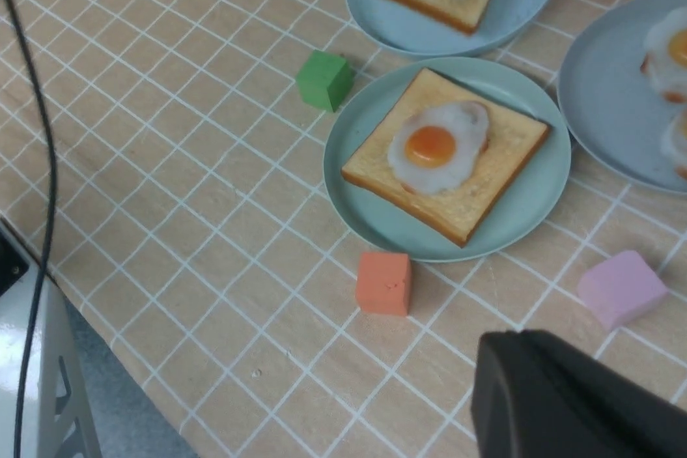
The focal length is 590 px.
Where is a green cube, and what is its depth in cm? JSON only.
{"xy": [326, 75], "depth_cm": 51.2}
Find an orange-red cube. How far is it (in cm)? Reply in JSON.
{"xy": [384, 273], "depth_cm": 41.9}
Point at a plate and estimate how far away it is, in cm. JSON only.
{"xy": [384, 225], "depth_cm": 47.1}
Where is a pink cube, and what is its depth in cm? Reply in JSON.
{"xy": [622, 289], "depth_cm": 37.2}
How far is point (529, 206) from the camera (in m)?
0.441
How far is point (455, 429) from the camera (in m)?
0.394
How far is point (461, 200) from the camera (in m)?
0.445
